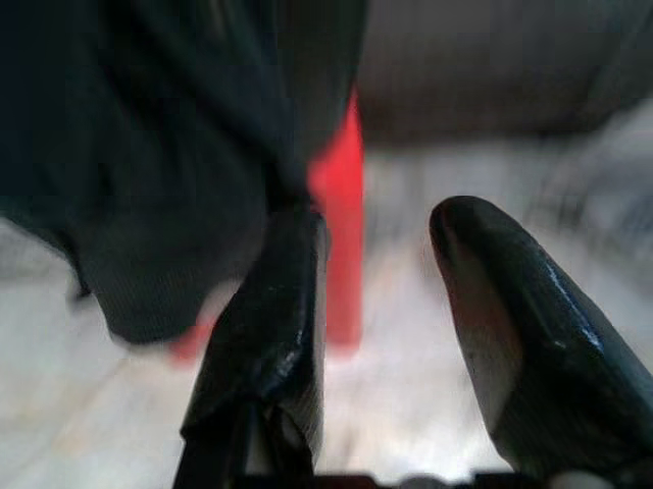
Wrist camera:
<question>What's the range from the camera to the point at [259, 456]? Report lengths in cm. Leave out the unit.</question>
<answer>6.4</answer>
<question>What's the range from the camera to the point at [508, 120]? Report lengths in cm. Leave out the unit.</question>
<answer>83.5</answer>
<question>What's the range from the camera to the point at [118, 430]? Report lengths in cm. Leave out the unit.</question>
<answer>63.6</answer>
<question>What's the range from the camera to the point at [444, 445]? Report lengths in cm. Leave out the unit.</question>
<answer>63.7</answer>
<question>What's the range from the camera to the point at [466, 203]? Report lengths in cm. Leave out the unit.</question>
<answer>9.1</answer>
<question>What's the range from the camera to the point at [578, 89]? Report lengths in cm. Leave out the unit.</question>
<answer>80.9</answer>
